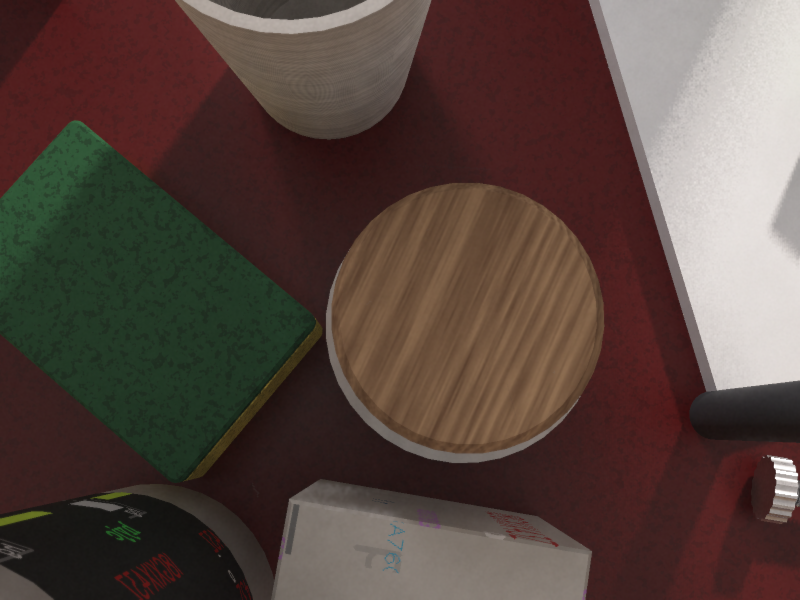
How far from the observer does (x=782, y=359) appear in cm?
28.6

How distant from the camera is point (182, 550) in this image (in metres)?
0.21

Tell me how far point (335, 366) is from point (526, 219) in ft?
0.18

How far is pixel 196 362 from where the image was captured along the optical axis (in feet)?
0.87

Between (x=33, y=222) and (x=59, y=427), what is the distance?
0.213ft

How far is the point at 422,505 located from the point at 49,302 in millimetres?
118

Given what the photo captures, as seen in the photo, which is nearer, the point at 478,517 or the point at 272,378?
the point at 478,517

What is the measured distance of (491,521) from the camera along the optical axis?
0.788ft

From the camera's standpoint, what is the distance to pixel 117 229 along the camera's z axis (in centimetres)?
27.0

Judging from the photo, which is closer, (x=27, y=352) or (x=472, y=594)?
(x=472, y=594)

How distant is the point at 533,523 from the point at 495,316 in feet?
0.26

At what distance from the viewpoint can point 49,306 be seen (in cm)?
26.7

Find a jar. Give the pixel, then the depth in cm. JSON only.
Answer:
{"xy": [464, 322], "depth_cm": 20.3}

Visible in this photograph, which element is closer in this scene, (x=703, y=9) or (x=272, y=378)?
(x=272, y=378)

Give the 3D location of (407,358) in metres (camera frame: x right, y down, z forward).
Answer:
(0.002, 0.012, 0.202)

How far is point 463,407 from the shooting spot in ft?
0.66

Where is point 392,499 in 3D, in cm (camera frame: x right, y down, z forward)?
(-0.2, 5.4, 25.7)

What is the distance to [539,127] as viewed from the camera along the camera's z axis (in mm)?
306
